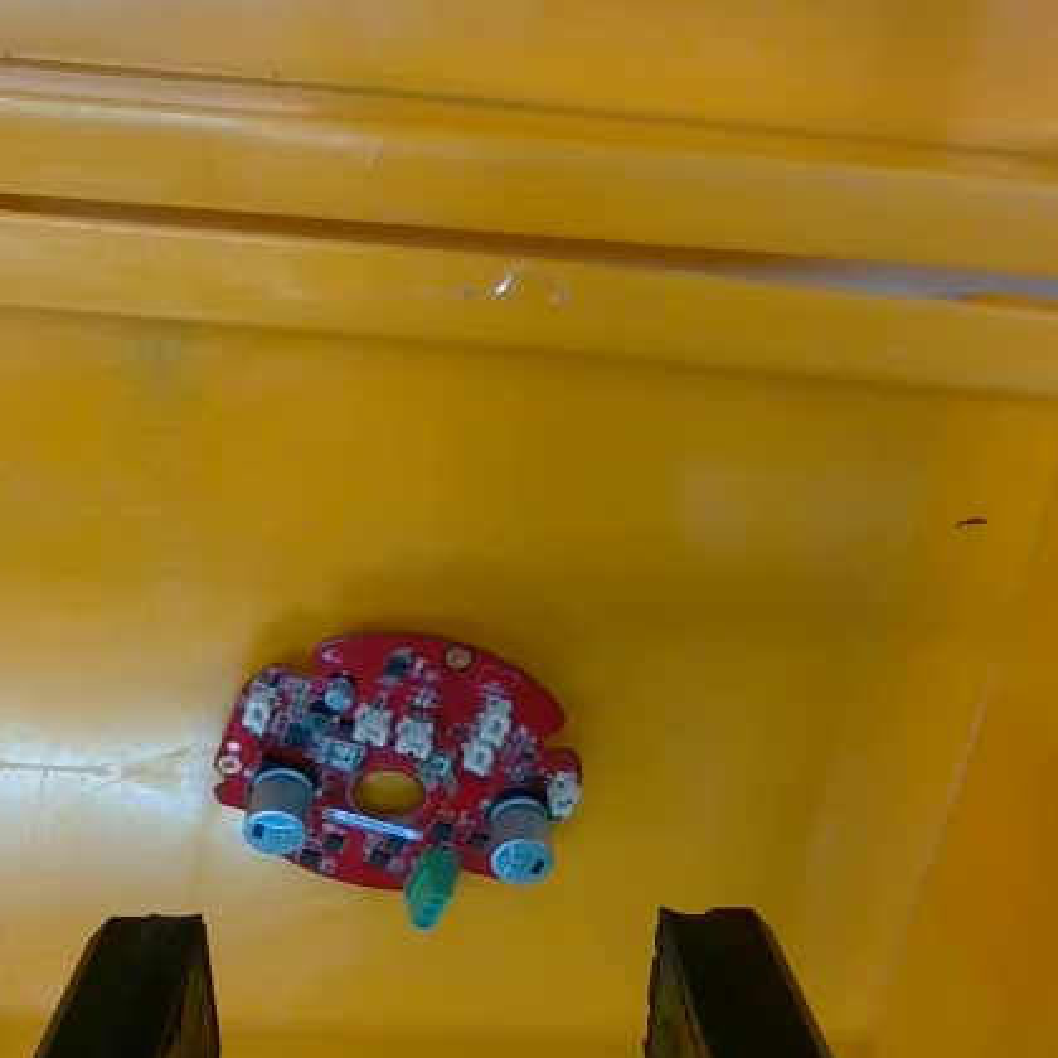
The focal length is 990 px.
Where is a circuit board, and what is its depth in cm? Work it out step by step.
Position in the image: (444, 729)
Endpoints: (217, 762), (578, 762)
Apparent span = 578 − 217 = 361 px
True span ≈ 9.2 cm
Depth = focal length × true span ÷ apparent span = 990 × 9.2 ÷ 361 = 25.2 cm
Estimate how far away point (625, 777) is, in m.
0.268
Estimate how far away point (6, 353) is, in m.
0.220
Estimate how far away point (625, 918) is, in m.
0.286
